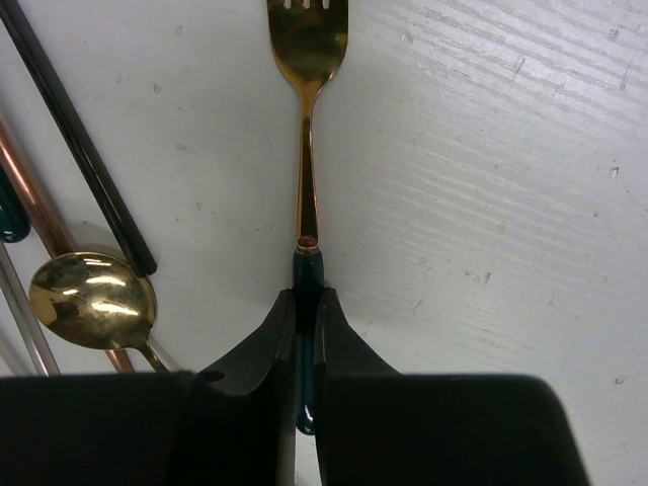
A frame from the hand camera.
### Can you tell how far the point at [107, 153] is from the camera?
approximately 5.5 inches

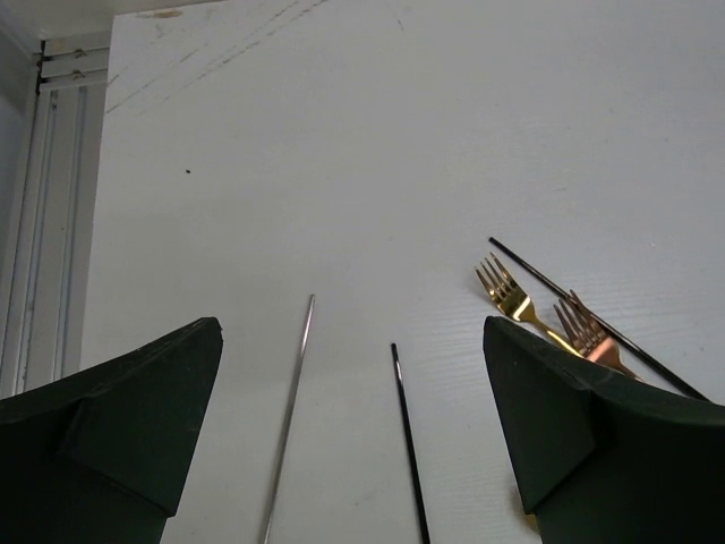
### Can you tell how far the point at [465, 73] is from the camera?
approximately 16.3 inches

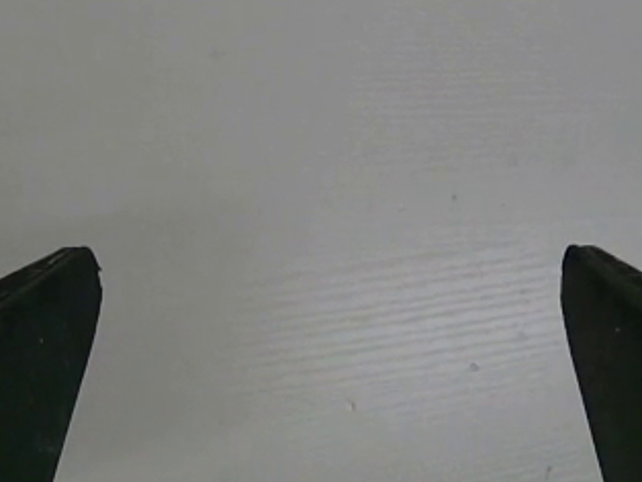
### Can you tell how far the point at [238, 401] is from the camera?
approximately 11.2 inches

